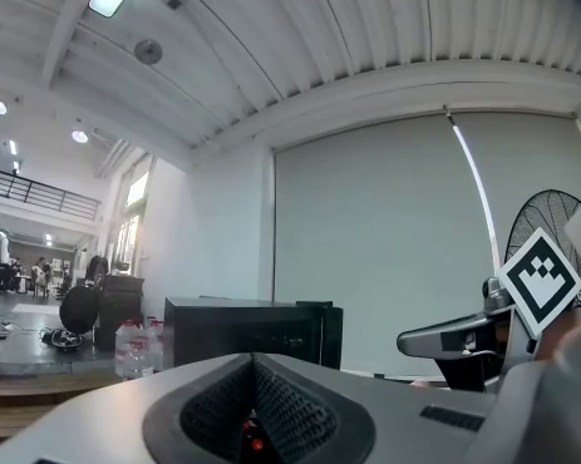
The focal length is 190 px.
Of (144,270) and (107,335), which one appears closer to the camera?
(107,335)

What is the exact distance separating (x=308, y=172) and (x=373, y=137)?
777mm

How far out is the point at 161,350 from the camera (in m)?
1.255

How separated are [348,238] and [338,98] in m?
1.433

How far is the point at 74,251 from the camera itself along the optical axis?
277.7cm

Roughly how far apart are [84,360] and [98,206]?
14.865ft

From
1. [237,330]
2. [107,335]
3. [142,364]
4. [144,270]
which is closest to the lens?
[237,330]

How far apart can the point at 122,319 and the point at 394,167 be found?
3.363m

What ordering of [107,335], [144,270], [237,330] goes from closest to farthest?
[237,330], [107,335], [144,270]

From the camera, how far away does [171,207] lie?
8.246 feet

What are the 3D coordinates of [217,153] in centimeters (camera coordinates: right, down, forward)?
(-94.3, -109.5, 240.4)

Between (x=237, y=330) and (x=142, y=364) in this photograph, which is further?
(x=142, y=364)

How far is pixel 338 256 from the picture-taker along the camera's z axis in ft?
5.444

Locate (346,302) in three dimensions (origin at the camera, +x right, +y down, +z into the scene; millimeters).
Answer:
(483, 571, 1506)

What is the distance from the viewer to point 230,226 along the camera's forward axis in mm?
1912

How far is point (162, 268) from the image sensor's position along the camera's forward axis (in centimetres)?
219.7

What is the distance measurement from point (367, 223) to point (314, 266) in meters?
0.591

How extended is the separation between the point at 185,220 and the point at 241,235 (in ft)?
3.373

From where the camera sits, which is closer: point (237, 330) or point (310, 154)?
point (237, 330)

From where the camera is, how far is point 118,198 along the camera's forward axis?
4030mm

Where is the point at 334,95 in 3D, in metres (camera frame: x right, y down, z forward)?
(0.493, -1.405, 1.822)

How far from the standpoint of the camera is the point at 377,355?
4.186ft

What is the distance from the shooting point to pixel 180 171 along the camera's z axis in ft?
8.870
